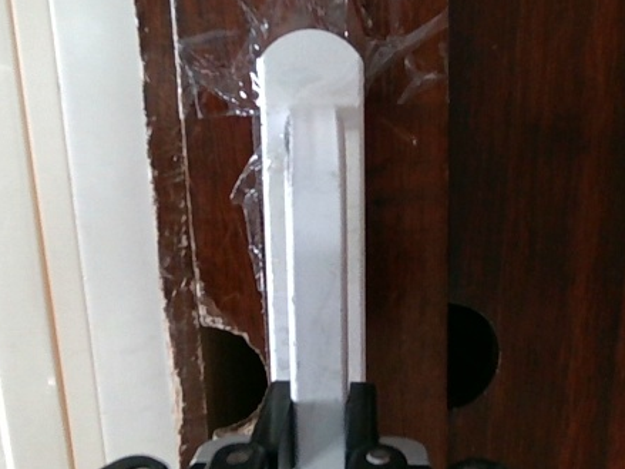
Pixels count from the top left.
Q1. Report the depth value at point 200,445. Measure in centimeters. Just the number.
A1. 20.5

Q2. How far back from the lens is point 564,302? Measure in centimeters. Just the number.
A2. 19.2

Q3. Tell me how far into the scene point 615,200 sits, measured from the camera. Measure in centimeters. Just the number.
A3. 18.4

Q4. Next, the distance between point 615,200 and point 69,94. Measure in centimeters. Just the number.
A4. 18.7

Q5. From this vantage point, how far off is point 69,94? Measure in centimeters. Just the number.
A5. 18.1

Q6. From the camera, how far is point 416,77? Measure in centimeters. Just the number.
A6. 16.1

